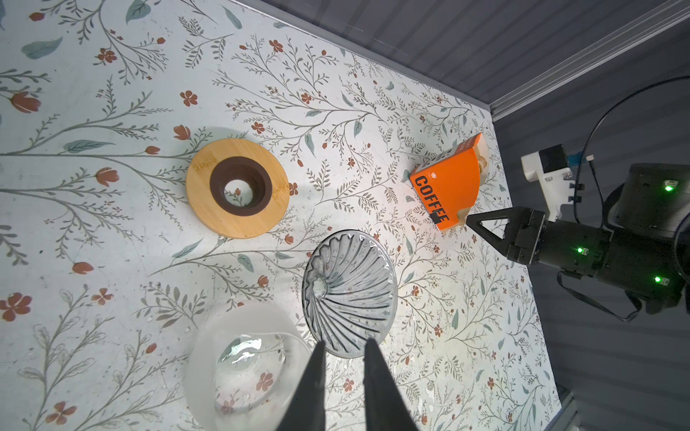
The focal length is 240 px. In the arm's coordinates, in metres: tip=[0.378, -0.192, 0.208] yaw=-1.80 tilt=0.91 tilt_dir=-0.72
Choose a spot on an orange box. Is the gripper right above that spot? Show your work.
Orange box: pixel (446, 187)
Where the gripper would land: (244, 320)
Gap right in the image: about 0.280 m
Gap up in the image: about 0.180 m
Image right, in the arm's axes = (cos(yaw), sin(yaw)) = (cos(-1.80), sin(-1.80)) = (-0.227, -0.974)
Image up, in the arm's axes = (-sin(yaw), cos(yaw)) = (0.974, -0.227)
Move = gap right * image right + gap up * image up = 0.280 * (-0.227, -0.974) + 0.180 * (0.974, -0.227) = (0.112, -0.314) m
New position = tip + move = (0.378, -0.192) + (0.112, -0.314) = (0.490, -0.506) m
Length of the move = sqrt(0.112^2 + (-0.314)^2) = 0.333 m
Lined up (within 0.02 m)? 0.333 >= 0.02, so no
